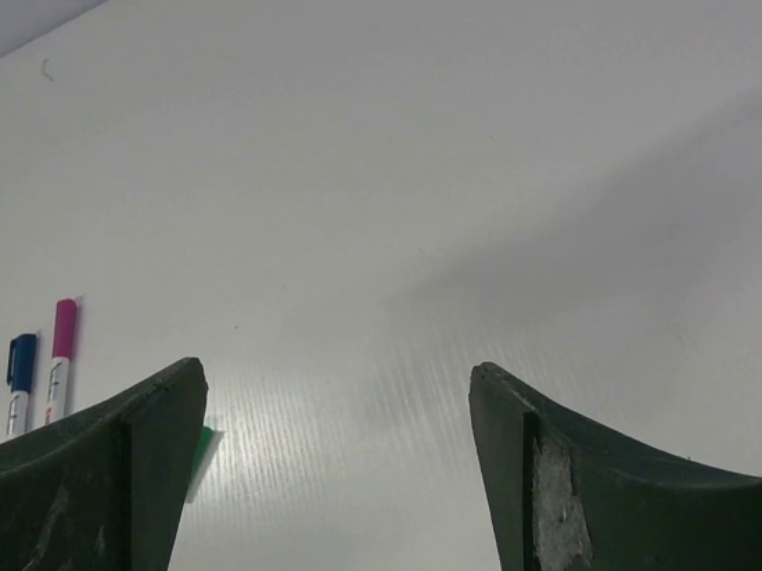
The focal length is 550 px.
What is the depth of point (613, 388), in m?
0.246
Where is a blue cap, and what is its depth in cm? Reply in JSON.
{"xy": [22, 347], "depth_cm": 36.4}
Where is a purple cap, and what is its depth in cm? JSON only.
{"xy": [65, 311], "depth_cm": 36.5}
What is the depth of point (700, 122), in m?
0.278
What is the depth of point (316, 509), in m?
0.268
